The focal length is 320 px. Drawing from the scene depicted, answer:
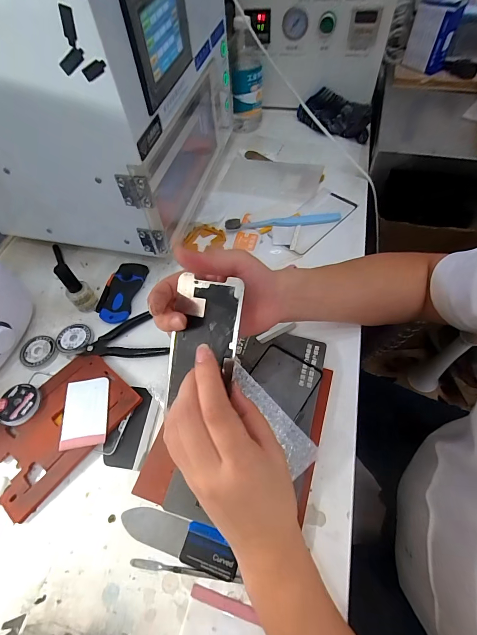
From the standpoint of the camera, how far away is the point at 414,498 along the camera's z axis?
38.3cm

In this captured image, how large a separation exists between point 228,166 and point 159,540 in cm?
59.7

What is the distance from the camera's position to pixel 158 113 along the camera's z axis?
35.9cm

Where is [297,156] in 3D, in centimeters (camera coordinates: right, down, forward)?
(10.8, -29.3, 60.0)

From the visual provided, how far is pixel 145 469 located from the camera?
0.330 m

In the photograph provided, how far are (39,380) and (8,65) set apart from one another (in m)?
0.328

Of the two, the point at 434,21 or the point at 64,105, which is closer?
the point at 64,105

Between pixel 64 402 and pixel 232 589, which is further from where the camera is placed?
pixel 64 402

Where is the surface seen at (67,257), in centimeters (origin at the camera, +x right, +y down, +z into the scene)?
(-27.5, -9.5, 51.4)

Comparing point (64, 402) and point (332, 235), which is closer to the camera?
point (64, 402)

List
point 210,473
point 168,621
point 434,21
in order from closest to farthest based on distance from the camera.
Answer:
point 210,473
point 168,621
point 434,21

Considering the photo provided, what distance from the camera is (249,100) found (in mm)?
627

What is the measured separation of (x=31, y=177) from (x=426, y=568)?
0.624 meters

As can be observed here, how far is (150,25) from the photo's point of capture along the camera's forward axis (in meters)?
0.317

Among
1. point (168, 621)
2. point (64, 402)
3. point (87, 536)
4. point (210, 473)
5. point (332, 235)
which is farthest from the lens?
point (332, 235)

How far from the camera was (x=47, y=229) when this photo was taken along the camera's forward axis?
1.559 ft

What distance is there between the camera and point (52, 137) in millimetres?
349

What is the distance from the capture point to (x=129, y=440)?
350 millimetres

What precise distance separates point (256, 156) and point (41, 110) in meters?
0.387

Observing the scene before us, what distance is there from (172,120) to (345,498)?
1.523ft

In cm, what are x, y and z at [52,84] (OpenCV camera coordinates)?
(-17.1, -21.3, 30.0)

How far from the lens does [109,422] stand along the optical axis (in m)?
0.353

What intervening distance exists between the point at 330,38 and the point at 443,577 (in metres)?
0.786
